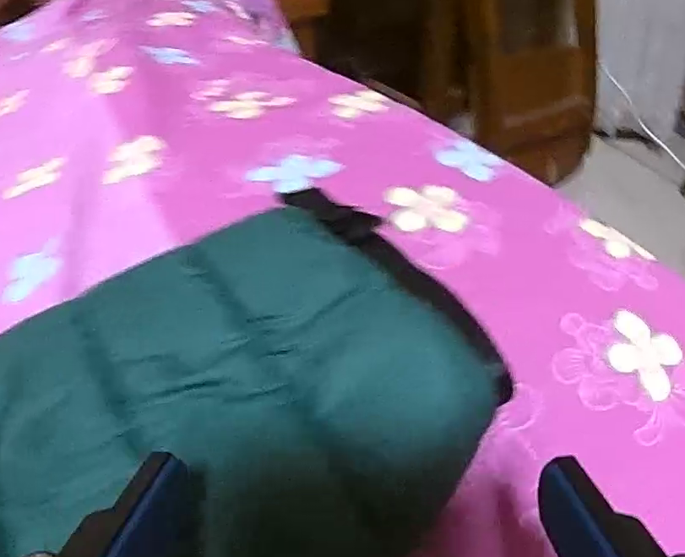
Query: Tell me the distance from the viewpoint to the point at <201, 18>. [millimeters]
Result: 451
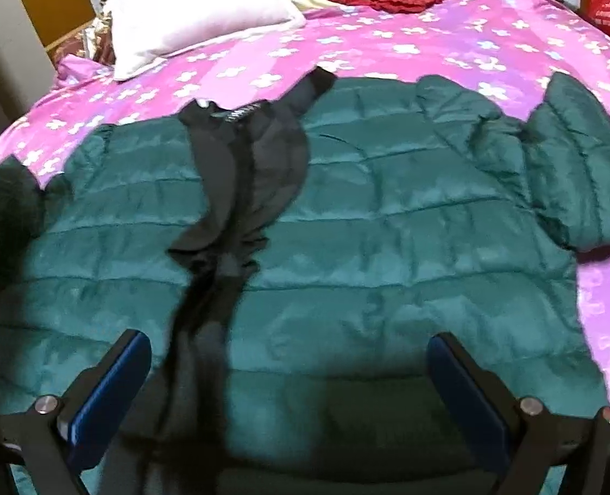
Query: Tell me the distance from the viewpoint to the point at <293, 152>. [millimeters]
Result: 244
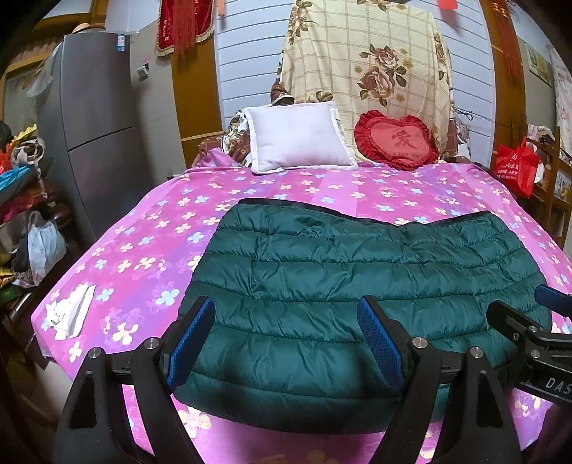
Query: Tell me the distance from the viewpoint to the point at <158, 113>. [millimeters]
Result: 1184
